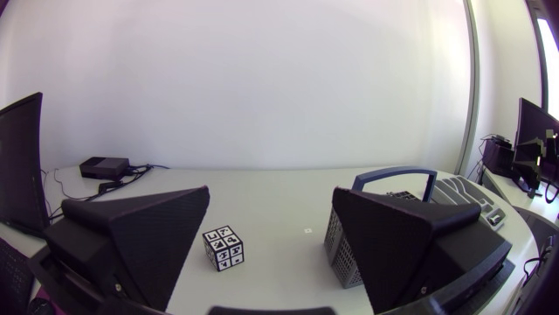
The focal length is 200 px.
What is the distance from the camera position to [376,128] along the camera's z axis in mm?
833

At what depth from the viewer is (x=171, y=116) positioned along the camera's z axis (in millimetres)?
717

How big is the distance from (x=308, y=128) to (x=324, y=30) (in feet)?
1.356

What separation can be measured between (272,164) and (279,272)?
52.1 cm

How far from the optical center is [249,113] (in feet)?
2.469

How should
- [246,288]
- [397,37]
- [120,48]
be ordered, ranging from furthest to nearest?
1. [397,37]
2. [120,48]
3. [246,288]

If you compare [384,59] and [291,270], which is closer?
[291,270]

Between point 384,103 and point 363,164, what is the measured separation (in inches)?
12.19

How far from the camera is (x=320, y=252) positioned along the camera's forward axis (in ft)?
1.246

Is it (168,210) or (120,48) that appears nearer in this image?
(168,210)

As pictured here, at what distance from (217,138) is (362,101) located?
0.635 meters

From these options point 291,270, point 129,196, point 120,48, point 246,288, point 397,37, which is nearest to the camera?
point 246,288

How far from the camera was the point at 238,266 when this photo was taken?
13.31 inches

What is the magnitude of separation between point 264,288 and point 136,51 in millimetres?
905

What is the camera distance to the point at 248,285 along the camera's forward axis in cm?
29.3

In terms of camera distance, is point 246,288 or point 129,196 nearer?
point 246,288

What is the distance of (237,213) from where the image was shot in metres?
0.515

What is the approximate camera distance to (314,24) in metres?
0.675

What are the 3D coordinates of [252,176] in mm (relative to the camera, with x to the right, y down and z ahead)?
(-70, 127, 748)

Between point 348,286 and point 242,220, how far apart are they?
0.308 meters

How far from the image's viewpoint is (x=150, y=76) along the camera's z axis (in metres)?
0.659

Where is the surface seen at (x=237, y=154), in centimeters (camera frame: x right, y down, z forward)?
(-13.8, 4.6, 79.2)

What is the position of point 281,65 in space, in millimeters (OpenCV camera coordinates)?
(40, -296, 714)
